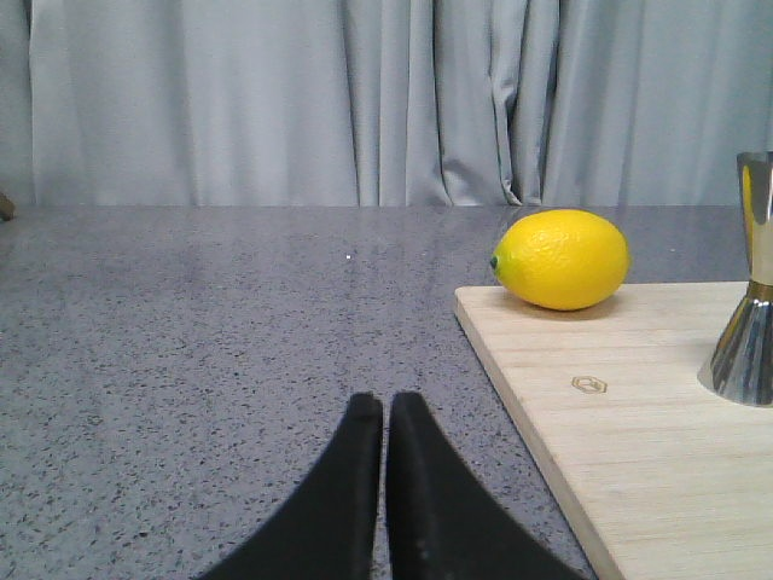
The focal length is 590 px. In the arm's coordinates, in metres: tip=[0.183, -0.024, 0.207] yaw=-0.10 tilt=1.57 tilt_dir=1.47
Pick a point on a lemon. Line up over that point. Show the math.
Lemon: at (559, 259)
Where the gripper would land: below the image
Error right in the image: about 0.107 m
Error up in the image: about 0.234 m
Image right, in the arm's axes = (cos(yaw), sin(yaw)) = (cos(-0.10), sin(-0.10)) = (0.995, -0.100)
Image up, in the arm's axes = (-sin(yaw), cos(yaw)) = (0.100, 0.995)
Move = error right * image right + error up * image up = 0.107 * (0.995, -0.100) + 0.234 * (0.100, 0.995) = (0.130, 0.222) m
New position = tip + move = (0.183, -0.024) + (0.130, 0.222) = (0.313, 0.198) m
Length of the move = sqrt(0.130^2 + 0.222^2) = 0.257 m
Lined up before the move (within 0.02 m)? 0.257 >= 0.02, so no
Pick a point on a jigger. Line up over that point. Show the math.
Jigger: at (739, 367)
Where the gripper would land: below the image
Error right in the image: about 0.174 m
Error up in the image: about 0.153 m
Image right, in the arm's axes = (cos(yaw), sin(yaw)) = (cos(-0.10), sin(-0.10)) = (0.995, -0.100)
Image up, in the arm's axes = (-sin(yaw), cos(yaw)) = (0.100, 0.995)
Move = error right * image right + error up * image up = 0.174 * (0.995, -0.100) + 0.153 * (0.100, 0.995) = (0.188, 0.135) m
New position = tip + move = (0.183, -0.024) + (0.188, 0.135) = (0.371, 0.111) m
Length of the move = sqrt(0.188^2 + 0.135^2) = 0.231 m
Lined up before the move (within 0.02 m)? 0.231 >= 0.02, so no
